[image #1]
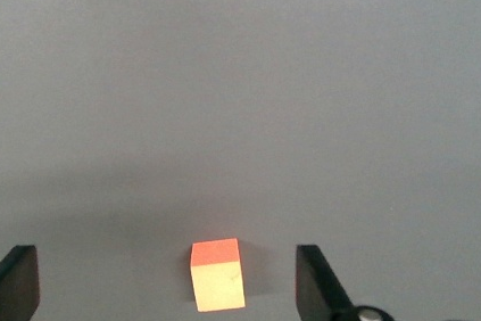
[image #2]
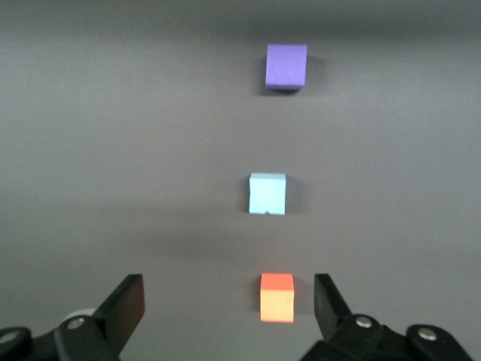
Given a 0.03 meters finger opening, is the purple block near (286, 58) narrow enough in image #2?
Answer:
no
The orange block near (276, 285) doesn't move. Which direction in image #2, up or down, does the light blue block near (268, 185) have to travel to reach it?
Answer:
down
